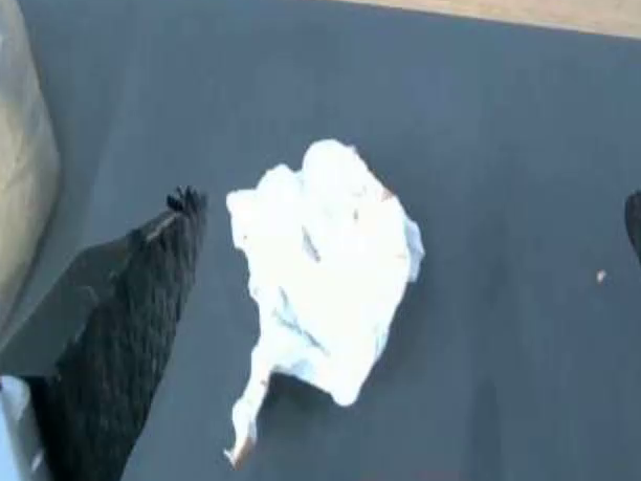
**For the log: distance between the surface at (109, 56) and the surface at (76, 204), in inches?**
1.9

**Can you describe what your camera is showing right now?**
A crumpled white tissue with a few brownish marks lies on a dark grey surface, with parts of my black gripper showing at the sides.

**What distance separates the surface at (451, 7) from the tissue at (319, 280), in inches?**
4.8

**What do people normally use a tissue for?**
It is normally used for wiping or blowing the nose.

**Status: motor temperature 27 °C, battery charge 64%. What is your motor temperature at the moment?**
27 °C

